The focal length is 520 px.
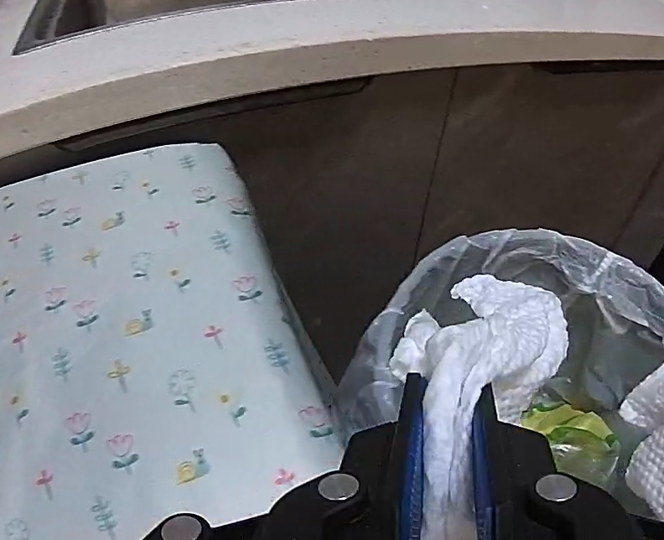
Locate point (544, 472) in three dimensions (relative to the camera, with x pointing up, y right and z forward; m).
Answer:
(-0.037, 0.036, 0.081)

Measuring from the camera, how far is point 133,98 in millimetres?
387

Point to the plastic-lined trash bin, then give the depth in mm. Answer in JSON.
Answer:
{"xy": [601, 288], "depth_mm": 350}

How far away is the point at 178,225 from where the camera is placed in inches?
14.10

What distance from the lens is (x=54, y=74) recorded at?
37.8cm

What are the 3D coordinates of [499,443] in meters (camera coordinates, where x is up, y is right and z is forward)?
(-0.033, 0.030, 0.089)

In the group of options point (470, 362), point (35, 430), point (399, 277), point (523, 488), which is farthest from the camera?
point (399, 277)

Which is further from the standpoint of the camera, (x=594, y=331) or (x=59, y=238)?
(x=594, y=331)

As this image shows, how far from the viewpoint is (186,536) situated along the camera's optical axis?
71 mm

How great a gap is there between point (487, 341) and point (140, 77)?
36.1 centimetres

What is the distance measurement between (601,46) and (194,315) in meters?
0.538

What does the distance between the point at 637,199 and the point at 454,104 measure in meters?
0.570

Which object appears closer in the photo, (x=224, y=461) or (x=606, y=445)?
(x=224, y=461)

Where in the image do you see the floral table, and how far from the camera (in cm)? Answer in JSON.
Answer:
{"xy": [111, 380], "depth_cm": 27.8}

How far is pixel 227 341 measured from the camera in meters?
0.298

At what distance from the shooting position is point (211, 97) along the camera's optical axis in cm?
41.4

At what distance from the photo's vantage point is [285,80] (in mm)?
427

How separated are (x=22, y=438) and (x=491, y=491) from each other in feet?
0.912

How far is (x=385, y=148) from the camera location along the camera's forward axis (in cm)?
54.9

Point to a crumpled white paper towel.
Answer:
(505, 334)
